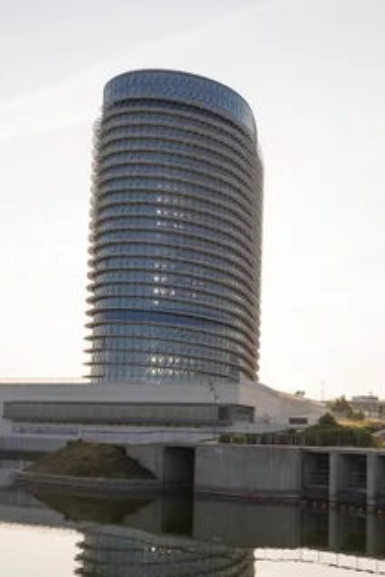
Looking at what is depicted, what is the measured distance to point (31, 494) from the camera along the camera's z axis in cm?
7494

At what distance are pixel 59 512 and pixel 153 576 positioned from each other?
2715cm

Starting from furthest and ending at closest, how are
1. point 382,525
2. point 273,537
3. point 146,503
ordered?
1. point 146,503
2. point 382,525
3. point 273,537

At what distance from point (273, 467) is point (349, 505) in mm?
7695

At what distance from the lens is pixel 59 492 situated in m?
76.8

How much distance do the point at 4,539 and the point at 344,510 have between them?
1336 inches

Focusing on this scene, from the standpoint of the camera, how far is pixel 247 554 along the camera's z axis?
4143 centimetres

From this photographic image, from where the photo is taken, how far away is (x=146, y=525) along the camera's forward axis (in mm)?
52285

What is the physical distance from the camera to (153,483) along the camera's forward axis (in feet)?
252

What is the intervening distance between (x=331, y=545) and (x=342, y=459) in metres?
24.7

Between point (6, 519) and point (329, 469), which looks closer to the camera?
point (6, 519)

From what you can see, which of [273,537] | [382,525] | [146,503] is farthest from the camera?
[146,503]

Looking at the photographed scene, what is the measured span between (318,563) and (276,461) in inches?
1216

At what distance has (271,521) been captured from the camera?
56451mm

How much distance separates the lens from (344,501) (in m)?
70.1

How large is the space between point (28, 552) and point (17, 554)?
2.58 ft

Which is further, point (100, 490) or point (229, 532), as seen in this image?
point (100, 490)

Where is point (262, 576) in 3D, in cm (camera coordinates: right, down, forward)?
(335, 1378, 3548)

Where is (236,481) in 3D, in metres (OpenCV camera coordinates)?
(4.25, 18.57, 71.66)

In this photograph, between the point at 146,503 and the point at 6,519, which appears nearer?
the point at 6,519

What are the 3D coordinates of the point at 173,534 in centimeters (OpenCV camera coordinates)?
(-122, 1603, 4826)

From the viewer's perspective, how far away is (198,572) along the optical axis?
116ft

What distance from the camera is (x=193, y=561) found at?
3826 cm
